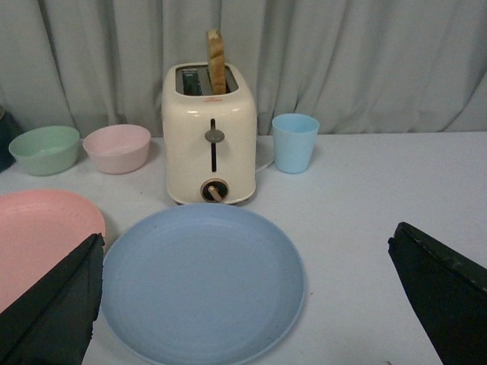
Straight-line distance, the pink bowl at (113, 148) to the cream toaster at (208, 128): 0.292 metres.
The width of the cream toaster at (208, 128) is 0.126 metres.
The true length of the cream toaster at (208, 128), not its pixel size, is 0.196 metres.
